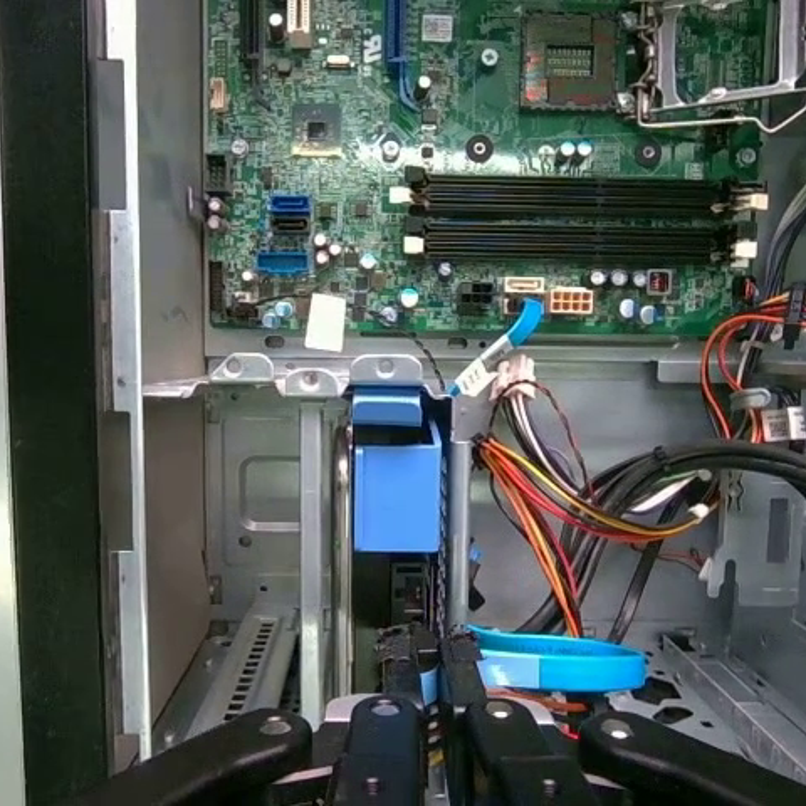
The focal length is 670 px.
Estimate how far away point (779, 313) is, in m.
0.270
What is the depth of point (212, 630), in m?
0.314
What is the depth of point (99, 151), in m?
0.143
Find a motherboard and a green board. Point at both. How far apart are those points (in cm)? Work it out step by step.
Motherboard: at (434, 163), depth: about 29.5 cm
Green board: at (257, 130), depth: about 29.2 cm
Gap across the image: about 7.9 cm
Depth gap = 29.5 - 29.2 = 0.3 cm
Straight-line distance = sqrt(gap across the image^2 + depth gap^2) = sqrt(7.9^2 + 0.3^2) = 7.9 cm
